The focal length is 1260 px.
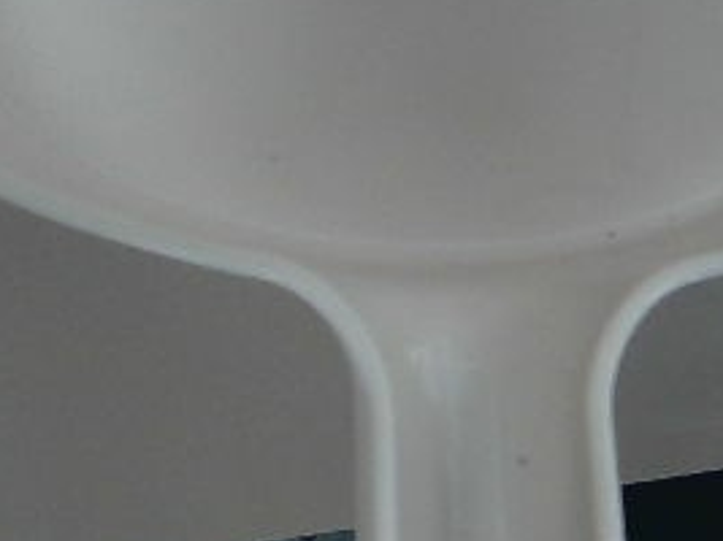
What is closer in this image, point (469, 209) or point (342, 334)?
point (342, 334)

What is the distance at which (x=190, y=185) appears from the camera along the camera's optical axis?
0.632 ft

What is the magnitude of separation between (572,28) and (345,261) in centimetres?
8.2

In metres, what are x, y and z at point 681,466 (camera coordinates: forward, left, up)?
(0.606, -0.154, -0.095)

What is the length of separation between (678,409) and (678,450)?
27mm

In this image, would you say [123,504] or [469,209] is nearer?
[469,209]

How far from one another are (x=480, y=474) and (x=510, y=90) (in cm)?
8.6

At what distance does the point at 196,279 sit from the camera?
0.477 m

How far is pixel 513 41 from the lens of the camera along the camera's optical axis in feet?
0.676

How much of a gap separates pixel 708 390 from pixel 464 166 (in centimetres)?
41.6

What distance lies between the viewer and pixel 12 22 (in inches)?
7.58

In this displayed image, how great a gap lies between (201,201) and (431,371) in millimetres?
65

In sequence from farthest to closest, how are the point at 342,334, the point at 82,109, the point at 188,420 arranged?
the point at 188,420 → the point at 82,109 → the point at 342,334

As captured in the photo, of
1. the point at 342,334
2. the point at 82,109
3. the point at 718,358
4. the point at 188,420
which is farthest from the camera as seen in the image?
the point at 718,358

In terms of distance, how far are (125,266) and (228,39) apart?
0.273m

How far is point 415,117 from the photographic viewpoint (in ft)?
0.661

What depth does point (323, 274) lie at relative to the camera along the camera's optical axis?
0.143 metres

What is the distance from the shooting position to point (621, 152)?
0.650 feet

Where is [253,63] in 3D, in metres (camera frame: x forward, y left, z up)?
(0.202, 0.017, 0.033)

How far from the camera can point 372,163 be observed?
198mm

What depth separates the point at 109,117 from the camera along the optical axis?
19.3 cm

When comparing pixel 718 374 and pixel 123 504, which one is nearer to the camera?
pixel 123 504

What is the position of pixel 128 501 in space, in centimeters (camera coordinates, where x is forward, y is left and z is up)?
(53.5, 9.7, -9.7)
